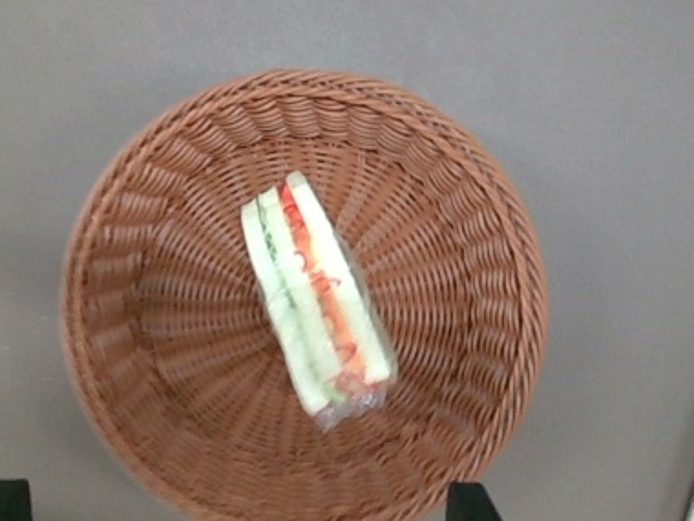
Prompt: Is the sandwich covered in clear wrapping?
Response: Yes, the sandwich is in clear plastic wrapping.

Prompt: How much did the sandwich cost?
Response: Can't tell from the photo.

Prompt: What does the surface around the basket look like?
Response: It is a plain, smooth grey surface.

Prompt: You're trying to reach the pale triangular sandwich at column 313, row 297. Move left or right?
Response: right

